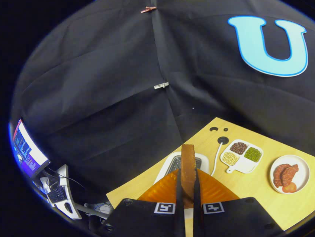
Q1. How far away from the viewer does the white toaster near x=171, y=165 sit (centimetres)?
A1. 31

Q2. How much further from the lens than pixel x=241, y=77 is pixel x=100, y=97 (centimetres)?
A2. 23

Q3. Not the pixel distance, the real one: how far is the white three-compartment tray near x=244, y=163 from the white toaster near x=171, y=165 (centimetres)?
A3. 29

Q4. does pixel x=85, y=139 sit further than 44 cm away from the lens
Write 1 for yes and 0 for no.
A4. 1

Q5. So which is further, pixel x=247, y=98 or the white three-compartment tray near x=244, y=163?
A5. pixel x=247, y=98

